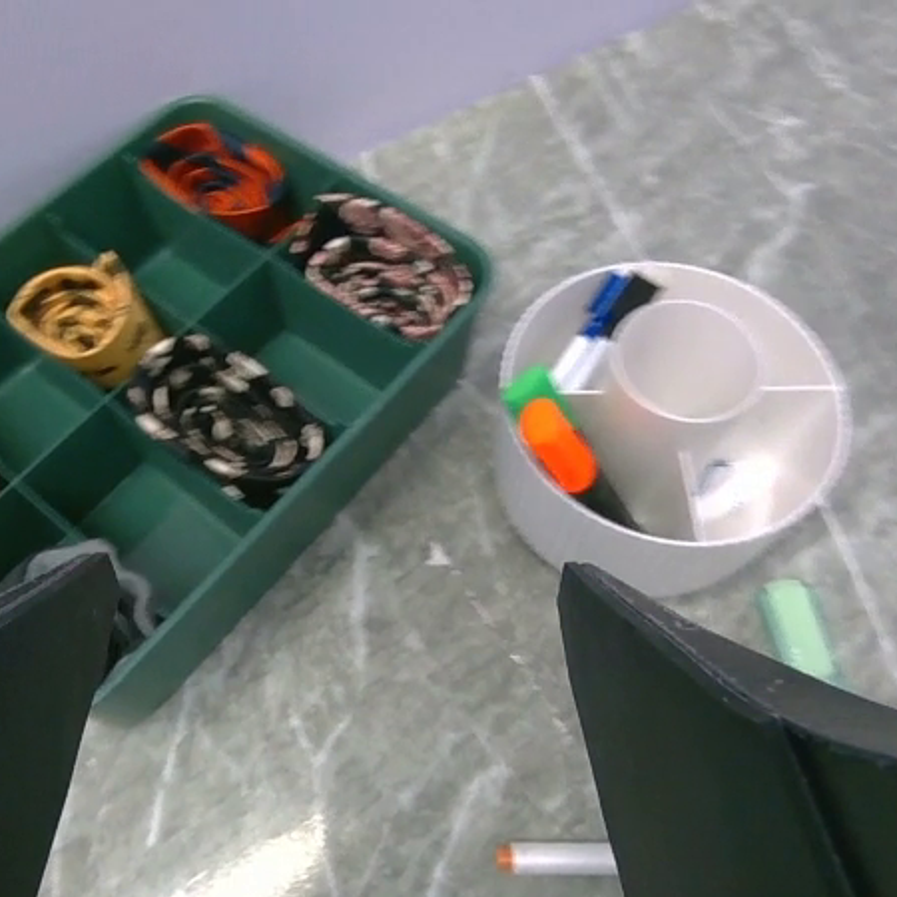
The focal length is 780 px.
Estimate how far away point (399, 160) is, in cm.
55.3
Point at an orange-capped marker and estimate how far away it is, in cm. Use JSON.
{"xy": [565, 457], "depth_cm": 31.2}
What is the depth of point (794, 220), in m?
0.511
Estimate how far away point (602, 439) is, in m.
0.351
